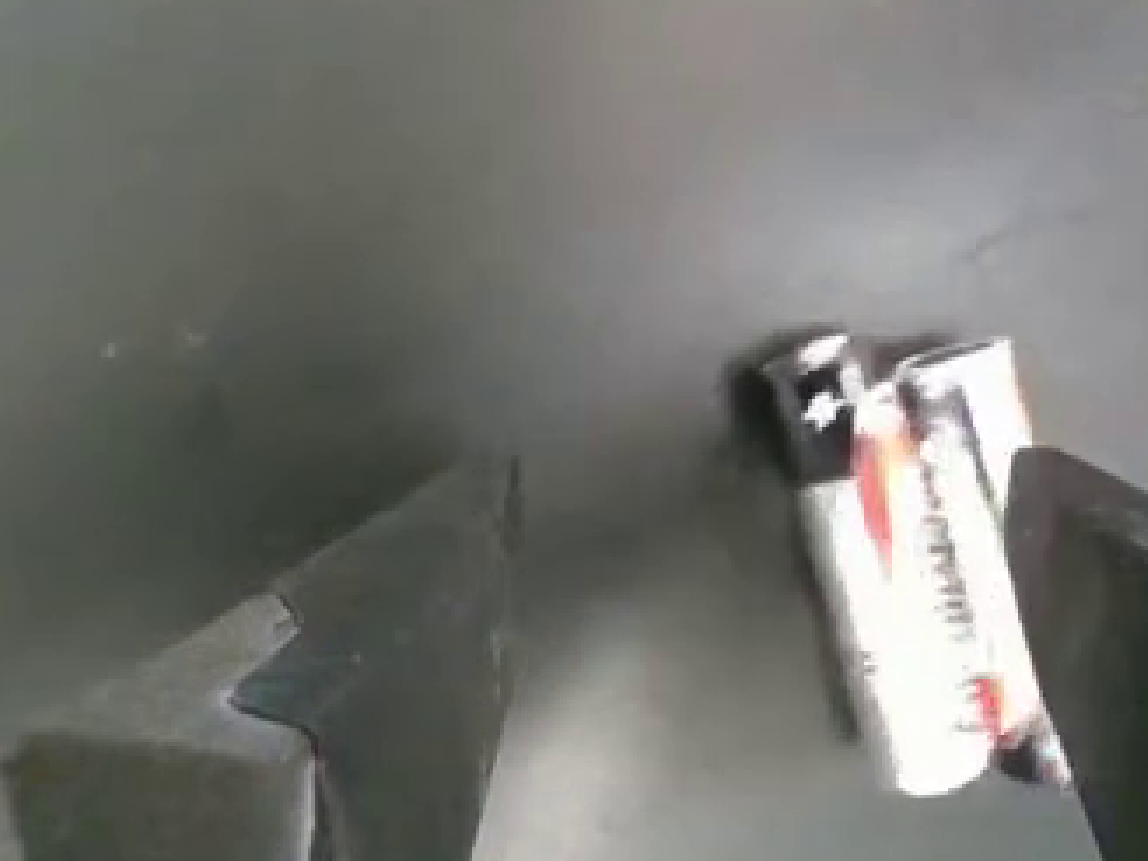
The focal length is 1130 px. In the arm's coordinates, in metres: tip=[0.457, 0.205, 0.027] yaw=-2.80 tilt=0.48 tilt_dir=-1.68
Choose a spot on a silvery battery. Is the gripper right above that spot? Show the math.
Silvery battery: at (876, 533)
Where the gripper would land: (673, 473)
Offset right in the image ~ 0.023 m
Offset up in the image ~ -0.007 m
Image right, in the arm's axes = (cos(yaw), sin(yaw)) = (cos(-2.80), sin(-2.80)) = (-0.942, -0.335)
Image up, in the arm's axes = (-sin(yaw), cos(yaw)) = (0.335, -0.942)
Move = offset right * image right + offset up * image up = 0.023 * (-0.942, -0.335) + (-0.007) * (0.335, -0.942) = (-0.024, -0.001) m
Target = tip + move = (0.457, 0.205) + (-0.024, -0.001) = (0.433, 0.204) m
Distance to move = sqrt((-0.024)**2 + (-0.001)**2) = 0.024 m
Lined up (within 0.02 m)? 0.024 >= 0.02, so no
